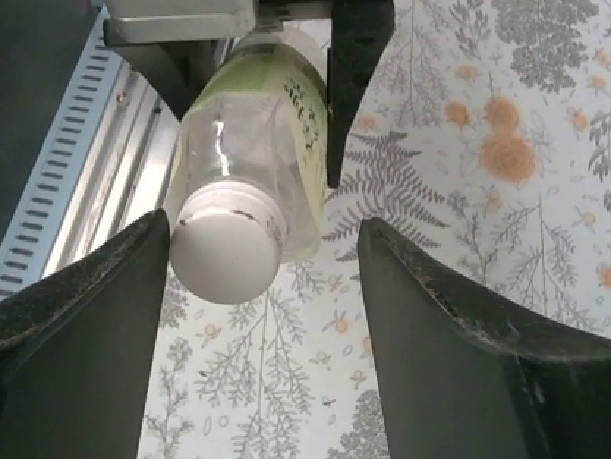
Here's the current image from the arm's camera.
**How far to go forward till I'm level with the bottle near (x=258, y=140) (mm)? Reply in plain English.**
It's 35 millimetres.

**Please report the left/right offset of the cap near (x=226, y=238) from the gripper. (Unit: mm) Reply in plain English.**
9 millimetres left or so.

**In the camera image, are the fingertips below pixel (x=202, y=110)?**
Yes.

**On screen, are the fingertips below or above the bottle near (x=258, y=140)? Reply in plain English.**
In the picture, the fingertips are below the bottle near (x=258, y=140).

